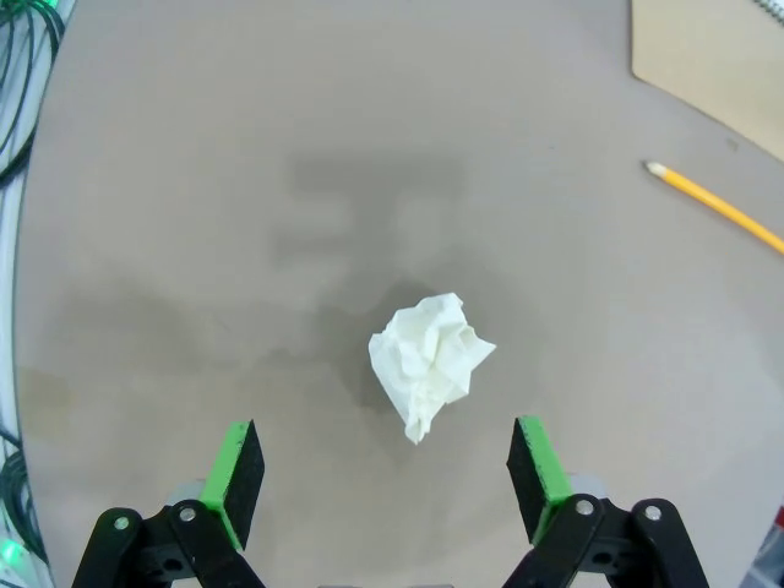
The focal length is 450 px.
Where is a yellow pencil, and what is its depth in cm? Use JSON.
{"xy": [719, 206], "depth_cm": 21.0}
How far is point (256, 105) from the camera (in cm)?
18.6
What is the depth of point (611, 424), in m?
0.224
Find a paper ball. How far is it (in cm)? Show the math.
Location: (433, 355)
Edge pixels: (389, 396), (466, 318)
Apparent span = √((466 − 389)² + (396 − 318)²) = 110 px
Actual span ≈ 4.6 cm
Depth = focal length × actual span / apparent span = 450 × 4.6 / 110 = 18.8 cm
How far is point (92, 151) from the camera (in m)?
0.180
